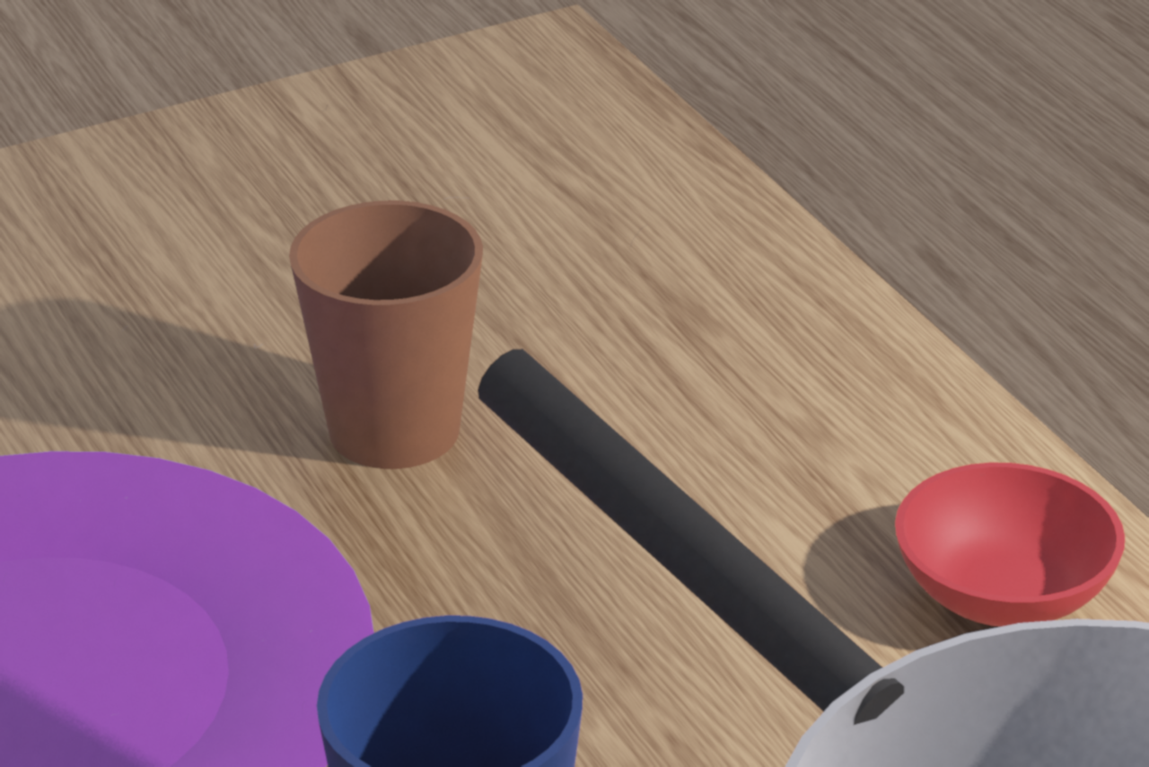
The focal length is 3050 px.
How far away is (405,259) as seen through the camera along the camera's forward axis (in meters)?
1.177

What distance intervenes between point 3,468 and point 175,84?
5.430 ft

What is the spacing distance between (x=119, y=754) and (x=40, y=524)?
129 millimetres

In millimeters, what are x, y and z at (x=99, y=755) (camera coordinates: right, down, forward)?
(-160, 125, 1028)

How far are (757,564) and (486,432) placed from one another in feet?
0.932

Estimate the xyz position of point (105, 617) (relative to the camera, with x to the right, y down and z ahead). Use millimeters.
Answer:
(-167, 83, 1088)

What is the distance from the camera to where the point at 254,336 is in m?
1.241

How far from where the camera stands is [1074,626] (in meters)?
0.909

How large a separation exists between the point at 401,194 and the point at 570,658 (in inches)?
12.65

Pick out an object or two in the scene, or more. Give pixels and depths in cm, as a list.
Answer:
- cup (389, 346): 112.4 cm

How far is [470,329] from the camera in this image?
3.771 ft

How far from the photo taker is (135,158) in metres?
1.356

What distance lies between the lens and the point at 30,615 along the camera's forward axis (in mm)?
1089

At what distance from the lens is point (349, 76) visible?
1416 mm

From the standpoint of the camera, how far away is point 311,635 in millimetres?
1067

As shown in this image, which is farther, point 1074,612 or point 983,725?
point 1074,612

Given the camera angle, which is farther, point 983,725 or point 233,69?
point 233,69

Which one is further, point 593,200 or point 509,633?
point 593,200
